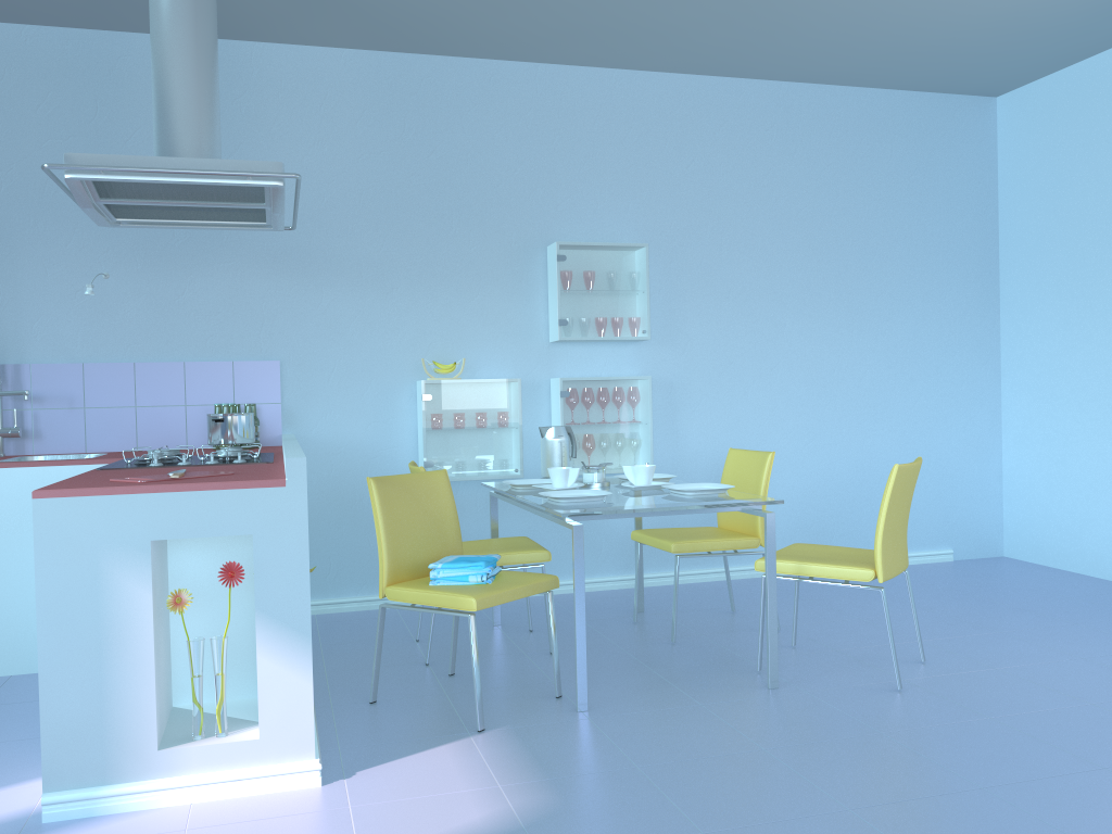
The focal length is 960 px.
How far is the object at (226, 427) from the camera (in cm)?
391.1
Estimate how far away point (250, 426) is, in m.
3.92
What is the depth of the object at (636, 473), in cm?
351.9
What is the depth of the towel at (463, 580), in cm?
297.1
